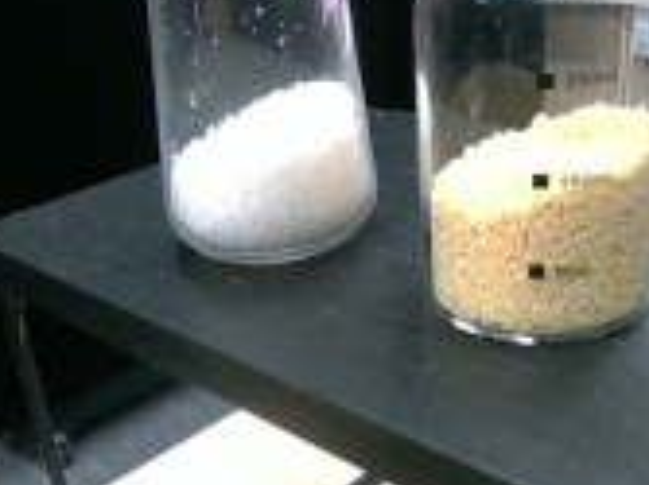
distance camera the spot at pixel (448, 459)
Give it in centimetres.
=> 16.5 centimetres.
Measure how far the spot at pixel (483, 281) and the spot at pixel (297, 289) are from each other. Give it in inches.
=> 2.4 inches.
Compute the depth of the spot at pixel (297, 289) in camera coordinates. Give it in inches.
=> 9.4 inches.
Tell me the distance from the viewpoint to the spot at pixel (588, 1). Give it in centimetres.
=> 17.2 centimetres.
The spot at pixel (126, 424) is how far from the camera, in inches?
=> 61.9 inches.
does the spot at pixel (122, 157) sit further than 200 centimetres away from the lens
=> Nope.
